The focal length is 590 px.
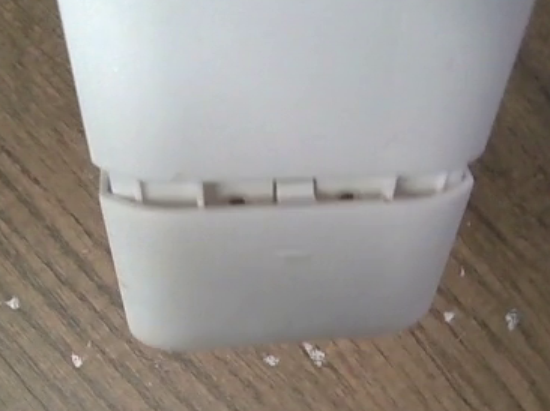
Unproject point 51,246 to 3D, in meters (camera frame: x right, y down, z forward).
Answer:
(-0.085, 0.016, 0.224)

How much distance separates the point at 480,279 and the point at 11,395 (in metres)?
0.184

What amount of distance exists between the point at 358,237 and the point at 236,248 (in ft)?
0.056

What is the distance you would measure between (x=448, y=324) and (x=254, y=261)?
15.4 centimetres

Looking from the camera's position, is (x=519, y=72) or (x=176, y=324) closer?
(x=176, y=324)

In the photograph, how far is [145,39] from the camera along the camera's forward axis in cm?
6.3

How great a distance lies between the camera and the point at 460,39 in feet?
0.220

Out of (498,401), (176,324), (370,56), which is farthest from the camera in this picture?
(498,401)

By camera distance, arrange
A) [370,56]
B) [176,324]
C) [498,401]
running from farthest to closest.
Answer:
[498,401], [176,324], [370,56]

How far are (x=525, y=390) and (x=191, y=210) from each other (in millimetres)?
185

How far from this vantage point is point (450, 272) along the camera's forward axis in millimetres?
219

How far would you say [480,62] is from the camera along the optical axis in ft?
0.227

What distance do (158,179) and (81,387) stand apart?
171mm

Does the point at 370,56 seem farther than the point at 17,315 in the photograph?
No

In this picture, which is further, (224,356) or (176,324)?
(224,356)

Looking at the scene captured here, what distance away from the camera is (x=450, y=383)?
0.214 meters

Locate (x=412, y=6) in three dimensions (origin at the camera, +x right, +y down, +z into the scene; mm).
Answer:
(15, -21, 64)

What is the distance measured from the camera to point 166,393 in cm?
21.6

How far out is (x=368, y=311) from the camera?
0.308ft

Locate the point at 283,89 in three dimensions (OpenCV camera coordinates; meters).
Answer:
(0.001, -0.013, 0.068)

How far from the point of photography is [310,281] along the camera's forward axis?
0.087 meters

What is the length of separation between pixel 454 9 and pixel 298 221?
0.105 feet

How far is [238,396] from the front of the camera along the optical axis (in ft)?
0.707
